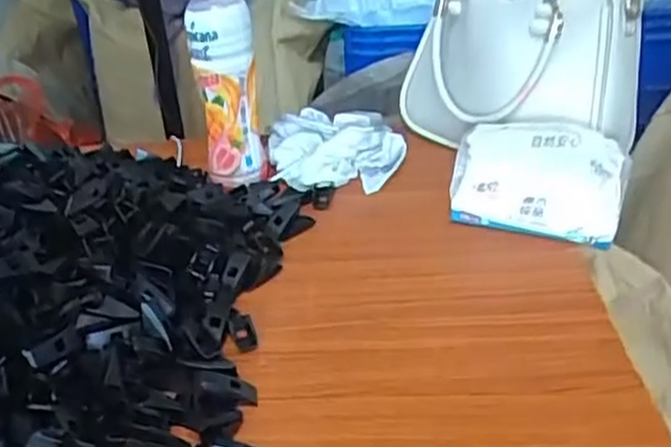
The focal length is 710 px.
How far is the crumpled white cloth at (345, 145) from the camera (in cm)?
75.5
